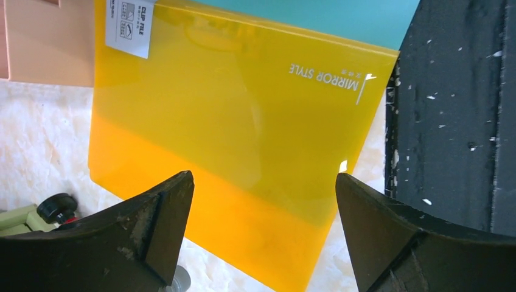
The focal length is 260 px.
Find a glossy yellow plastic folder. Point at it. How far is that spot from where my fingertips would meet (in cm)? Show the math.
Where the fingertips would meet: pixel (262, 180), depth ≈ 14.9 cm
Glossy yellow plastic folder: pixel (244, 106), depth ≈ 23.9 cm
Forward = object depth - fingertip depth = 23.9 - 14.9 = 9.0 cm
Right of the fingertips ≈ -1.6 cm
Down from the fingertips ≈ -5.5 cm
Straight-line distance = sqrt(forward^2 + right^2 + down^2) = sqrt(9.0^2 + (-1.6)^2 + (-5.5)^2) = 10.7 cm
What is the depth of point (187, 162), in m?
0.28
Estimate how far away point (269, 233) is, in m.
0.25
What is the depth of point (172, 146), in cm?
28.6
